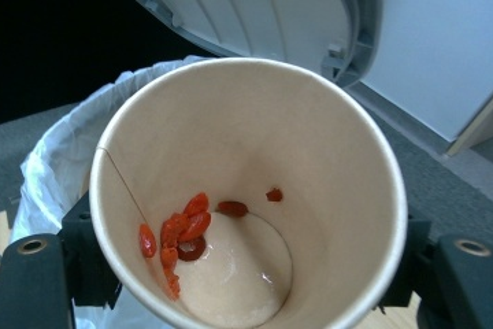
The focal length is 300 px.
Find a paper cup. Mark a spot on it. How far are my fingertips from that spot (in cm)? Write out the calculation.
Where the fingertips would meet: pixel (228, 181), depth ~ 11.2 cm
Paper cup: pixel (240, 126), depth ~ 11.5 cm
Ahead = object depth - fingertip depth = 11.5 - 11.2 = 0.3 cm
Right of the fingertips ~ 0.5 cm
Down from the fingertips ~ -2.1 cm
Straight-line distance = sqrt(ahead**2 + right**2 + down**2) = sqrt(0.3**2 + 0.5**2 + (-2.1)**2) = 2.2 cm
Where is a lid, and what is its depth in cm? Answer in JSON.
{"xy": [317, 34], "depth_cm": 18.3}
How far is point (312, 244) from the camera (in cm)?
11.4
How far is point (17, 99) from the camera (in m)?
1.41
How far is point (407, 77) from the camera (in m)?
1.38
